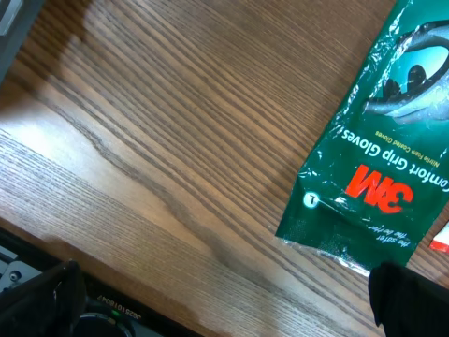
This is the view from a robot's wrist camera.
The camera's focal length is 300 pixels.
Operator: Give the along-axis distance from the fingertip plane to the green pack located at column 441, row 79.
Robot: 17.3 cm
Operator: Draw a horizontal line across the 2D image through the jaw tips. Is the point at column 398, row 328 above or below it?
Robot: Below
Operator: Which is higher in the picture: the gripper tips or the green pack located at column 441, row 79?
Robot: The green pack located at column 441, row 79
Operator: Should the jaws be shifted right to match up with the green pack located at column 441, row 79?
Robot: Yes
